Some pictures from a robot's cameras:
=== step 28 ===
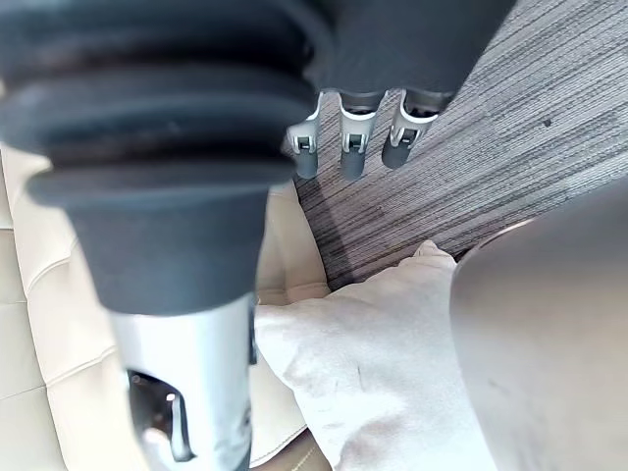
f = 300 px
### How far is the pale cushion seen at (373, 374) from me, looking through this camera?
31.1 cm

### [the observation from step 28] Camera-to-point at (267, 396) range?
33.6 cm

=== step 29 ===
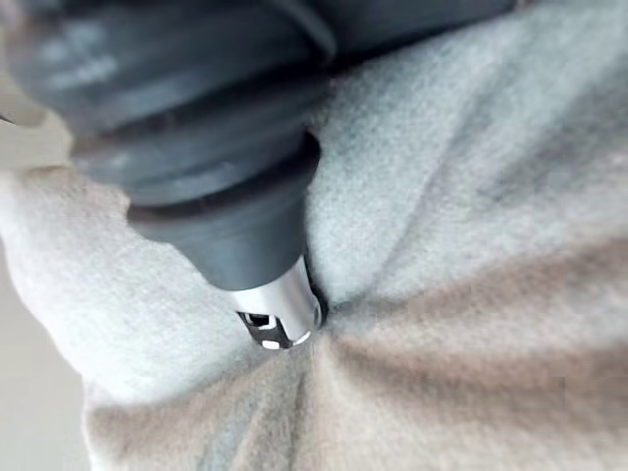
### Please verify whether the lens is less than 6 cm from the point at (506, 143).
no

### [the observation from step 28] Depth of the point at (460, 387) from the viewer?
34.0 cm

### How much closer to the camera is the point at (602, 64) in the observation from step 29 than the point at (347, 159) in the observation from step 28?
13.1 cm

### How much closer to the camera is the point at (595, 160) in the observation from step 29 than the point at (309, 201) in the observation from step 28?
59.9 cm

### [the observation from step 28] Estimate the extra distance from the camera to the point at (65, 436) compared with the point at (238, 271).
45.5 cm

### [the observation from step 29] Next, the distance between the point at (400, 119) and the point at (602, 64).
4.2 cm

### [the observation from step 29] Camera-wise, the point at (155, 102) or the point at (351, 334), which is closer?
the point at (155, 102)

